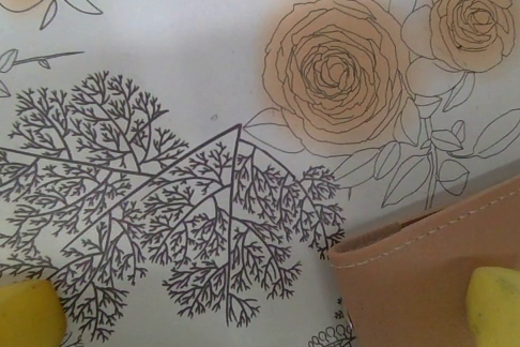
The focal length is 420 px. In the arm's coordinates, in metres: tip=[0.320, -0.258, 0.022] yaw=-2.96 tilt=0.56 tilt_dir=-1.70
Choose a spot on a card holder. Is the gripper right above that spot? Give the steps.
Card holder: pixel (429, 280)
Spot straight below the gripper: (253, 285)
Error right in the image ≈ 0.041 m
Error up in the image ≈ 0.001 m
Image right, in the arm's axes = (cos(yaw), sin(yaw)) = (cos(-2.96), sin(-2.96)) = (-0.984, -0.181)
Image up, in the arm's axes = (-sin(yaw), cos(yaw)) = (0.181, -0.984)
Move = error right * image right + error up * image up = 0.041 * (-0.984, -0.181) + 0.001 * (0.181, -0.984) = (-0.040, -0.008) m
Target = tip + move = (0.320, -0.258) + (-0.040, -0.008) = (0.280, -0.266) m
Distance to move = sqrt((-0.040)^2 + (-0.008)^2) = 0.041 m
Lined up (within 0.02 m)? 0.041 >= 0.02, so no
